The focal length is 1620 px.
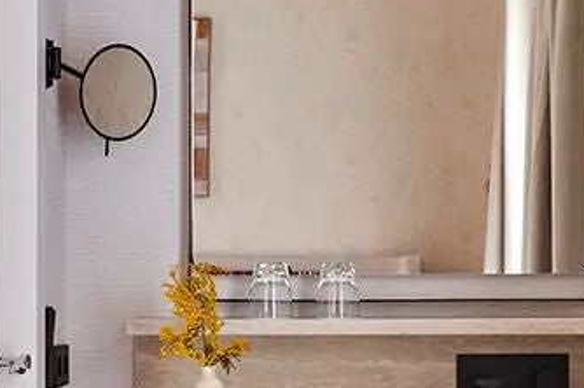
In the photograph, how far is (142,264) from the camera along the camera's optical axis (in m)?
3.17

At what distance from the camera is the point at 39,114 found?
9.31ft

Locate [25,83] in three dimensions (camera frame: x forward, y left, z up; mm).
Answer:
(2803, 456, 190)

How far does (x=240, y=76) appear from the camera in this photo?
3173mm

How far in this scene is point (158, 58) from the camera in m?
3.19

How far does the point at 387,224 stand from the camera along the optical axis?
3145 millimetres

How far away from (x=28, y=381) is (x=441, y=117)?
3.13 feet

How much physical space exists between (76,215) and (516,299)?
87cm

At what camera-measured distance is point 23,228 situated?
2791mm

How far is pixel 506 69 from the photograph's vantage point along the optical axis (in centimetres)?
315

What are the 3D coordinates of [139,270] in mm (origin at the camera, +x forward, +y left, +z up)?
(3168, 297, -148)

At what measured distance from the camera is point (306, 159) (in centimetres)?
316

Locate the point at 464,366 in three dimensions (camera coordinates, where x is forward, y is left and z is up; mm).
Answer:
(3113, -332, -332)

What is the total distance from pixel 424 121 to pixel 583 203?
349 millimetres

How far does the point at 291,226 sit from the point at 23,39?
26.1 inches

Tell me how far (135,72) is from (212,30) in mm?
197

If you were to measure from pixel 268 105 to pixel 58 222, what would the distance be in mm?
463

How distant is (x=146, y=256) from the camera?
125 inches
